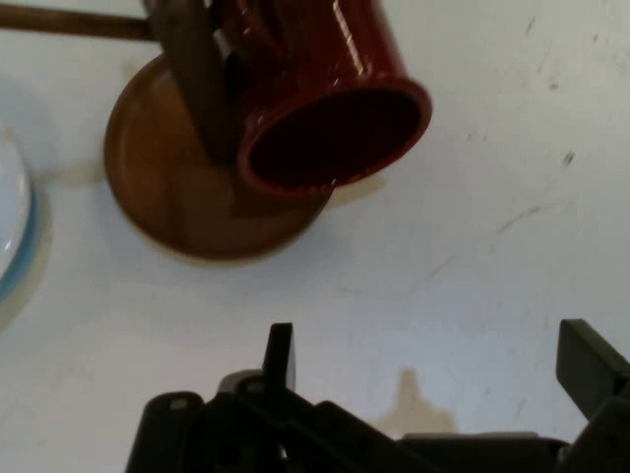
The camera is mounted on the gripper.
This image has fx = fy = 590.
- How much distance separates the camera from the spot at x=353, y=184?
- 38.9 centimetres
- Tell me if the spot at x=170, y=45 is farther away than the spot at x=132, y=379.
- no
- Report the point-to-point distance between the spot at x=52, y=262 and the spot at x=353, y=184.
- 19.7 centimetres
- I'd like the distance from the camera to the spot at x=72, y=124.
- 40.4 centimetres
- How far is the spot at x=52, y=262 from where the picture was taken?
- 37.7 centimetres
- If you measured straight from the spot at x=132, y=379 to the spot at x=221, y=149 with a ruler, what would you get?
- 14.7 centimetres
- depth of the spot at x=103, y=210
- 38.7 centimetres
